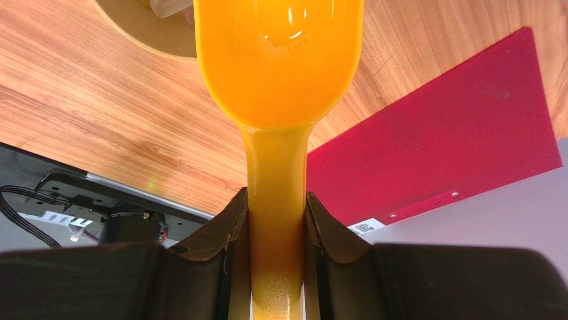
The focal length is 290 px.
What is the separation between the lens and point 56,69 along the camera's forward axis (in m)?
0.18

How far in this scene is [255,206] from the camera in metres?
0.10

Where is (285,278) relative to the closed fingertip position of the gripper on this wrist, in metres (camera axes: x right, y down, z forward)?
(0.002, 0.027, -0.043)

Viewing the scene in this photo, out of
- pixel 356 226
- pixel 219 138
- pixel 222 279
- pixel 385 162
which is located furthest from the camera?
pixel 356 226

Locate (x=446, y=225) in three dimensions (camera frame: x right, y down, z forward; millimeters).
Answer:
(235, 94, 403)

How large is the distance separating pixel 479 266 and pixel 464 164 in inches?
13.75

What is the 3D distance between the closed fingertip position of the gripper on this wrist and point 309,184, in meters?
0.19

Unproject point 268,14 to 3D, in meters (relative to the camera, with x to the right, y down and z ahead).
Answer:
(-0.003, -0.041, 0.080)

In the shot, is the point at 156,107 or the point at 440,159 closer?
the point at 156,107

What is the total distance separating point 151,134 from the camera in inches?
9.56

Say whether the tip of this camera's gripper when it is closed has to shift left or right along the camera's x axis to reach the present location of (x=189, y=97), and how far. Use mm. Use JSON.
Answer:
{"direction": "left", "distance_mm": 67}

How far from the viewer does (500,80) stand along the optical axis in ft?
0.75

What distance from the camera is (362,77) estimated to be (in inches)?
8.45

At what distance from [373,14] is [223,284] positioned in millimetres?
176

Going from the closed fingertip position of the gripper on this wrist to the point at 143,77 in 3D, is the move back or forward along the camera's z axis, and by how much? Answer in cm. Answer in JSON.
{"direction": "forward", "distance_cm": 4.6}

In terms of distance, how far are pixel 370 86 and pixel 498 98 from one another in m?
0.12

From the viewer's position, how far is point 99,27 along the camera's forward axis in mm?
164

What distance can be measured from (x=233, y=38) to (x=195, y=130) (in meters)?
0.17

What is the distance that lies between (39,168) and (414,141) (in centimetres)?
36.0

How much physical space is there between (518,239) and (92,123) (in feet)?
1.56

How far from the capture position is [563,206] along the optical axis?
331 millimetres

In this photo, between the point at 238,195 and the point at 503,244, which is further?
the point at 503,244

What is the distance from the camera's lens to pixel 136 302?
0.03m

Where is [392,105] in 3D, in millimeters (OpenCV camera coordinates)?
(95, -45, 242)

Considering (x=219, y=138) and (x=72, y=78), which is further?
(x=219, y=138)

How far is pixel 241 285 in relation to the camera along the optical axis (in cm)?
8.7

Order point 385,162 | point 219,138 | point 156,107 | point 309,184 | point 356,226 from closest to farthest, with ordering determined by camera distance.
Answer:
point 156,107
point 219,138
point 385,162
point 309,184
point 356,226
